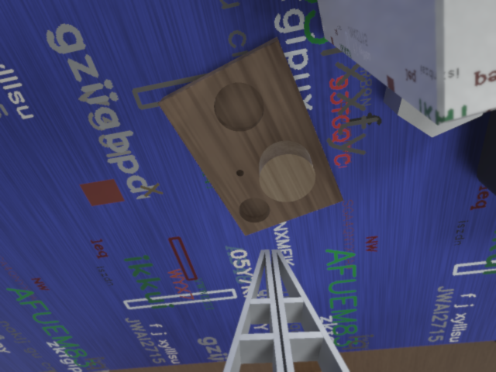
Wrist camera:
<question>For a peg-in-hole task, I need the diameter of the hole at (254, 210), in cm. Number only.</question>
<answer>1.9</answer>
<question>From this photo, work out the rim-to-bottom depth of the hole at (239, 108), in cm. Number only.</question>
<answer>0.5</answer>
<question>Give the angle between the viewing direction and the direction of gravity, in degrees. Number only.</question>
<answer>33</answer>
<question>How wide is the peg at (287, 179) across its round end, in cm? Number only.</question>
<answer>2.8</answer>
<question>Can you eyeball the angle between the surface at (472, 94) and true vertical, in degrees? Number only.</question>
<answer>90</answer>
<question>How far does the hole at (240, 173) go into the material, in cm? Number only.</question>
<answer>0.4</answer>
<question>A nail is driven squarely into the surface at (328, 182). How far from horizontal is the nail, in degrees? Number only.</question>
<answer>90</answer>
